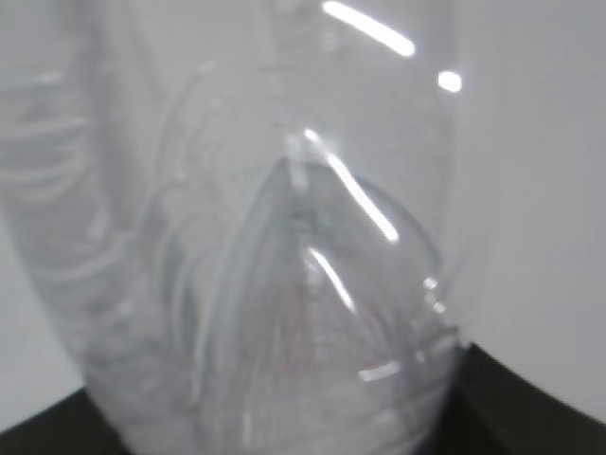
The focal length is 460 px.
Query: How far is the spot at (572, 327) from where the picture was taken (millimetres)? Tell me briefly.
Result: In this image, the depth of the spot at (572, 327) is roughly 286 mm.
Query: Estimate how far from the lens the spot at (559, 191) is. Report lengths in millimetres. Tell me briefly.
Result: The spot at (559, 191) is at a depth of 300 mm.
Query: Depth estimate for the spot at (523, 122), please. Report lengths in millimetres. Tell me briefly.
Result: From the viewpoint of this photo, the spot at (523, 122) is 312 mm away.
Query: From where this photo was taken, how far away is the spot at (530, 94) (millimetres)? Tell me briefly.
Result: Seen from the camera, the spot at (530, 94) lies at a depth of 315 mm.
